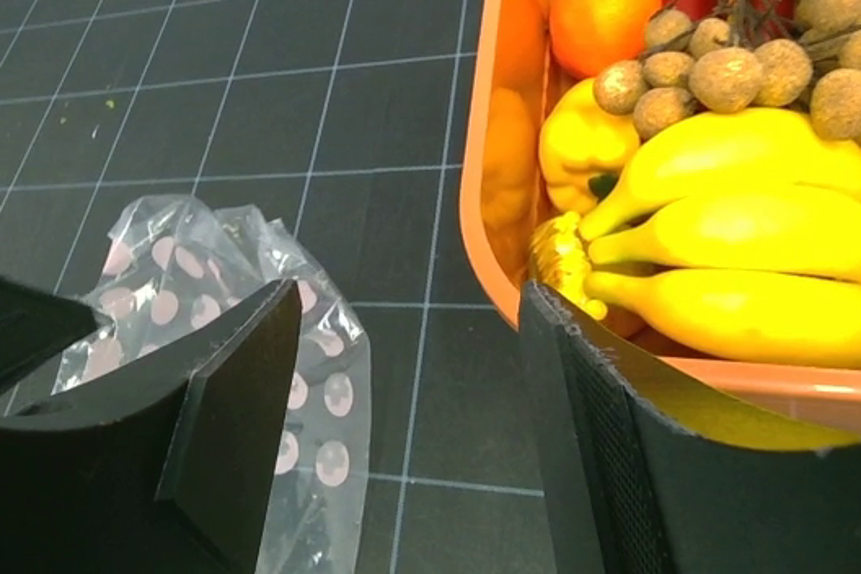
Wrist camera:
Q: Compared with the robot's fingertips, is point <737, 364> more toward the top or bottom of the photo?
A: bottom
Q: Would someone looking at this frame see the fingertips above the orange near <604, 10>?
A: no
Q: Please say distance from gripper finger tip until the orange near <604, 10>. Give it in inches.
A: 11
